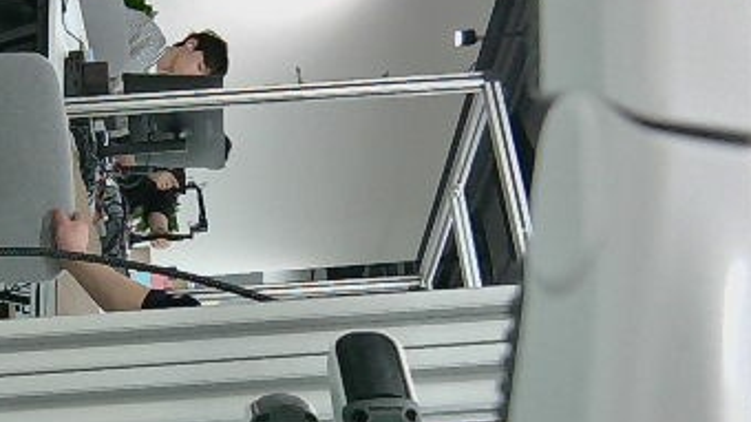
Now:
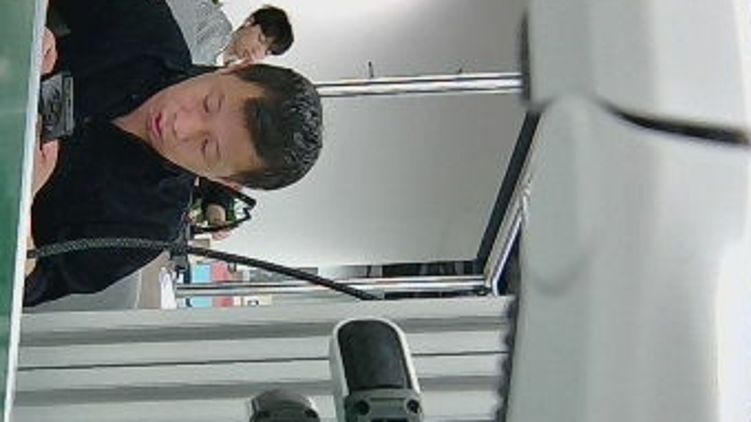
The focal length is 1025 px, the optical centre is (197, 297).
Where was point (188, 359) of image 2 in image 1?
[85, 366]
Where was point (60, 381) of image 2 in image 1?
out of view
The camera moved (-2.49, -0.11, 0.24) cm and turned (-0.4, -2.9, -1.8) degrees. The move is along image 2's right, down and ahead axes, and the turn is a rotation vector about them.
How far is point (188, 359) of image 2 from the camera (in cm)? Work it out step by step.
Match in image 1: (85, 366)
Lens distortion: small
Corrected for the turn = (85, 366) rotated by (0.4, 2.9, 1.8) degrees = (135, 356)
Parallax in x = 135 - 188 = -53 px
Pixels from centre = 135 - 197 = -62 px
Depth = (focal length · move right - pixels from centre · move ahead) / parallax = (1025 · (-2.49) - (-62) · 0.24) / (-53) = (-2552.25 - (-14.88)) / (-53) = -2537.37 / (-53) = 47.9 cm
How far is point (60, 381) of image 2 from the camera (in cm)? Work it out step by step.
Match in image 1: out of view, so can't triangulate
Estimated depth ≈ 48.7 cm
